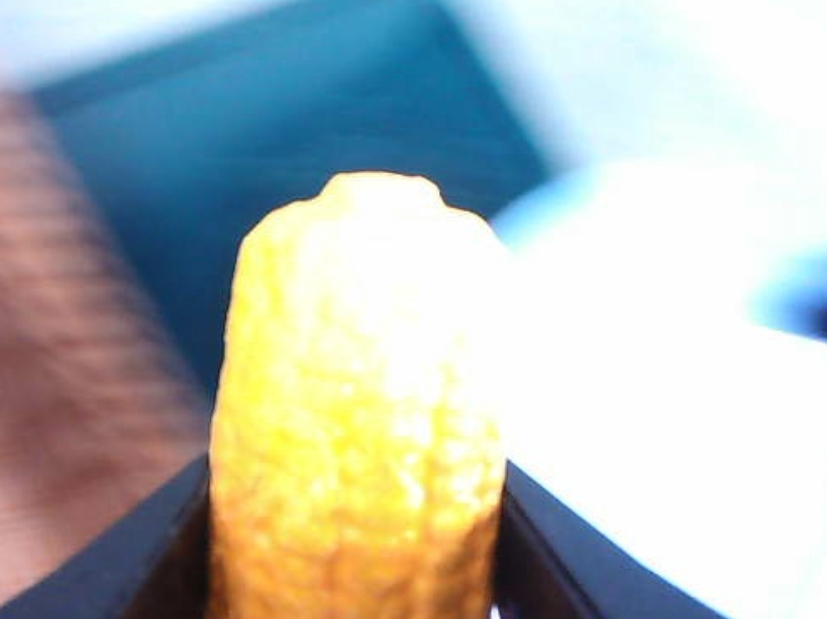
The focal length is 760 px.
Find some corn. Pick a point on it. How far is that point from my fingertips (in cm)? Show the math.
Where the fingertips would meet: pixel (357, 472), depth: about 12.3 cm
Corn: pixel (356, 440), depth: about 8.4 cm
Ahead = object depth - fingertip depth = 8.4 - 12.3 = -3.9 cm
Right of the fingertips: about 0.0 cm
Down from the fingertips: about -1.3 cm
Total distance = sqrt(ahead^2 + right^2 + down^2) = sqrt((-3.9)^2 + 0.0^2 + (-1.3)^2) = 4.1 cm
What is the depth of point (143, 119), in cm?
31.5
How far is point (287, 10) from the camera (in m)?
0.361
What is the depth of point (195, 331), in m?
0.298
